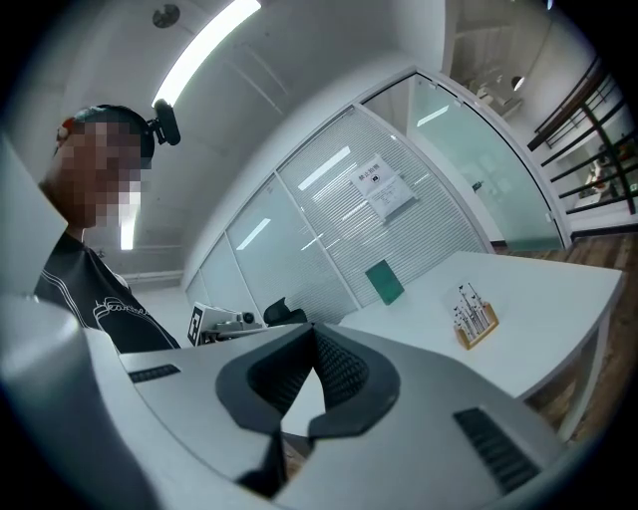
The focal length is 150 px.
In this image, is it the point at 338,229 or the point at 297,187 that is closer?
the point at 338,229

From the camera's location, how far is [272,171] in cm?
153.6

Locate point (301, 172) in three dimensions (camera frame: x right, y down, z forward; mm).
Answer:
(-167, -788, 1406)

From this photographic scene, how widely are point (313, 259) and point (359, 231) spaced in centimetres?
47.4

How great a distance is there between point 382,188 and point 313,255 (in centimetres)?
81.0

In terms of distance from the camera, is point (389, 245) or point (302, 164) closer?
point (389, 245)

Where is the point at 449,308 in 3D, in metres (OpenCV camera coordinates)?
(0.473, 0.206, 0.426)

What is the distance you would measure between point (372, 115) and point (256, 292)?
222.2 cm

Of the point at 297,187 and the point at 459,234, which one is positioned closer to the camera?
the point at 459,234

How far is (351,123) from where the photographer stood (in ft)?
3.87

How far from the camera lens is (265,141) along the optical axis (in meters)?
1.63

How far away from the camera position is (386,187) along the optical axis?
3.529 ft

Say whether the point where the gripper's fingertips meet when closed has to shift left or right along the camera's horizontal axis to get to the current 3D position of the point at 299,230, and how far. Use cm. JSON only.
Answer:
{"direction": "left", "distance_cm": 17.1}

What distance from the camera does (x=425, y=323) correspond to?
0.46 metres

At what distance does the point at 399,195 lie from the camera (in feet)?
3.41

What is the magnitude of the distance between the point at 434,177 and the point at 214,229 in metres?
2.75

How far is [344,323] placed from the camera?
106.3 cm

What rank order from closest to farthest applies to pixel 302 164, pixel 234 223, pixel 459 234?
pixel 459 234, pixel 302 164, pixel 234 223

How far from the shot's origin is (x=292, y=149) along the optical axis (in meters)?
1.42

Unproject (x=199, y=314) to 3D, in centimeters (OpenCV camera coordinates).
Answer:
(-16.7, 8.9, 17.2)

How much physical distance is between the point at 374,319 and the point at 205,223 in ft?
9.08

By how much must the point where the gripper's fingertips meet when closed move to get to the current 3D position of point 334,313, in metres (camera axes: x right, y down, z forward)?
(0.151, 0.500, 1.181)

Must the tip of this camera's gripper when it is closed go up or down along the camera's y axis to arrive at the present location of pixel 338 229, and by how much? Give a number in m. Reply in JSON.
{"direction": "up", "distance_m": 0.238}

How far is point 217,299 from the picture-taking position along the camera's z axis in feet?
6.79

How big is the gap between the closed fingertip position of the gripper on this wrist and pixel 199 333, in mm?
168

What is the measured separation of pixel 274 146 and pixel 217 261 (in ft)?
5.85

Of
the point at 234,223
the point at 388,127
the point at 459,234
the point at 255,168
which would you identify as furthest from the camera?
the point at 234,223
